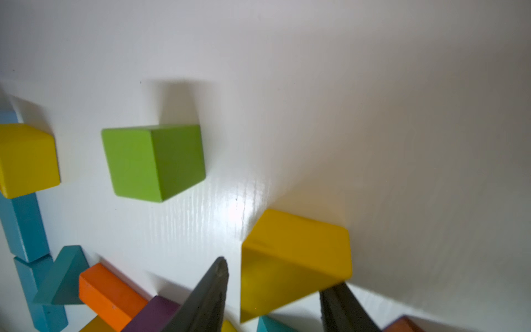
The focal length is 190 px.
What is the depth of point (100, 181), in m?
0.133
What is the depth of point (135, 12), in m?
0.095
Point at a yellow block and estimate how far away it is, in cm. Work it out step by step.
Location: (296, 250)
Opposite edges: (241, 265), (352, 267)
Apparent size = √((352 - 241)² + (267 - 265)²) = 111 px
True size ≈ 4.3 cm
Distance from the camera = focal length · true size / apparent size = 190 · 4.3 / 111 = 7.4 cm
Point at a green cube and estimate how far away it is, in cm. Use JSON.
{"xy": [155, 160], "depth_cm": 8.2}
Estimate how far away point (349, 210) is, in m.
0.089
